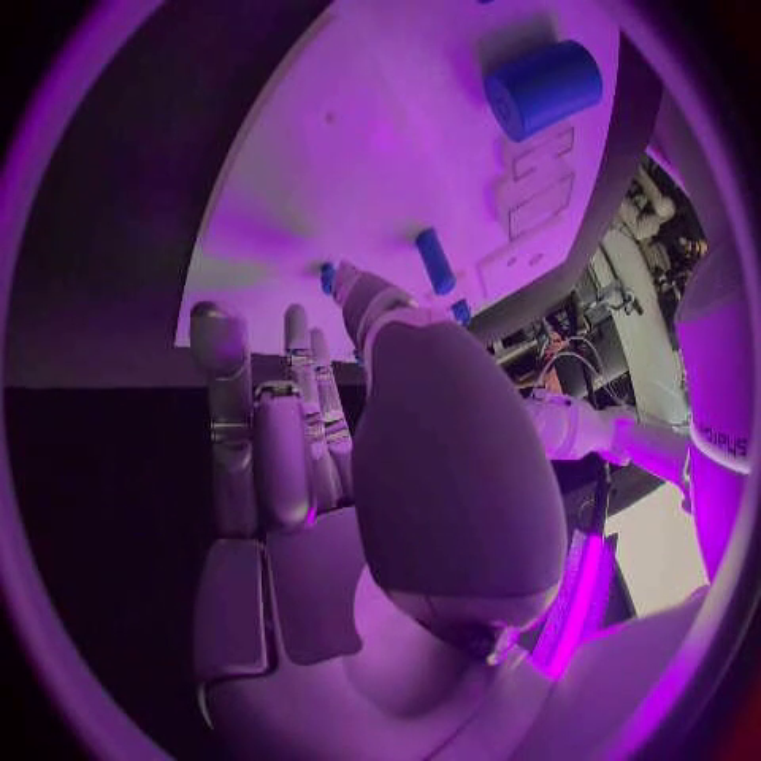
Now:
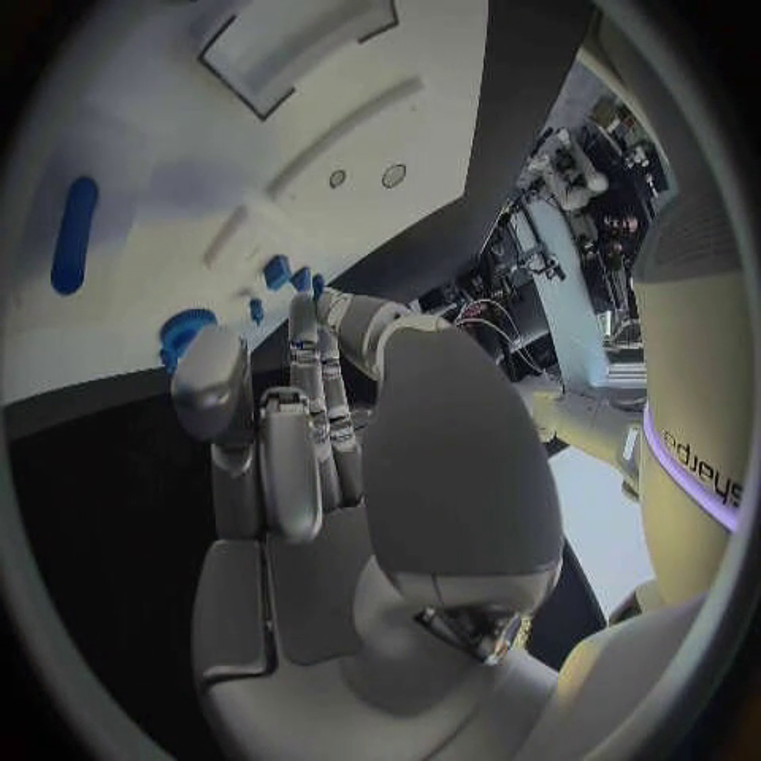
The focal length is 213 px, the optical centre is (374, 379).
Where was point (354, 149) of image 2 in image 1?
[524, 247]
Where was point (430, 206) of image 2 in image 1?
[544, 270]
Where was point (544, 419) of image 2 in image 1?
[619, 443]
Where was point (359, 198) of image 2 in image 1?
[513, 270]
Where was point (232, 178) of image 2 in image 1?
[471, 254]
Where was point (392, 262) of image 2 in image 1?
[509, 306]
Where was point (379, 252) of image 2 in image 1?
[506, 300]
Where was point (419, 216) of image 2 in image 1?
[536, 276]
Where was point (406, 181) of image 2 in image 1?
[538, 259]
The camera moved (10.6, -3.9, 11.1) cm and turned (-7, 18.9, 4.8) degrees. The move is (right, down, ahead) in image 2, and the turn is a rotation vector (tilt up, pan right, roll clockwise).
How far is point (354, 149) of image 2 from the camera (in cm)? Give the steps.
Match in image 1: (524, 247)
Lens distortion: too large to triangulate
Depth by eye ≈ 10.7 cm
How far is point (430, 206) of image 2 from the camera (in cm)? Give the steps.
Match in image 1: (544, 270)
Lens distortion: too large to triangulate
Depth by eye ≈ 21.9 cm
